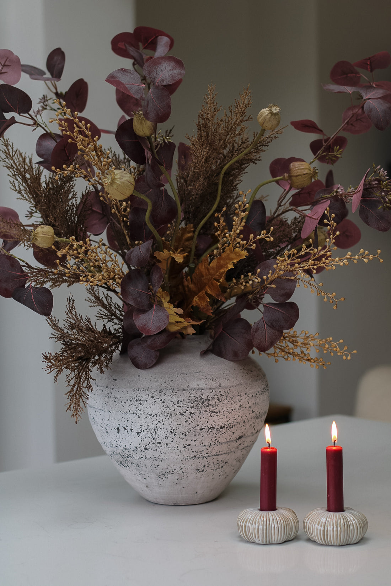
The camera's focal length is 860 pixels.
the speckled ceramic vase at (x=179, y=420) distance to camera: 1.22m
the dried cedar sprig at (x=217, y=156) depth (from camera): 1.28m
the ribbed candle holder at (x=268, y=525) z-depth: 1.12m
the white ceramic candle holder at (x=335, y=526) range from camera: 1.11m
which nearer the spot at (x=231, y=367) vs the red taper candle at (x=334, y=475): the red taper candle at (x=334, y=475)
Distance (the white ceramic candle holder at (x=335, y=526), the dried cedar sprig at (x=217, y=156)): 0.55m
measured depth of the spot at (x=296, y=172): 1.26m
3D dist the red taper candle at (x=334, y=475) to the speckled ceramic vase at (x=179, y=420): 0.24m
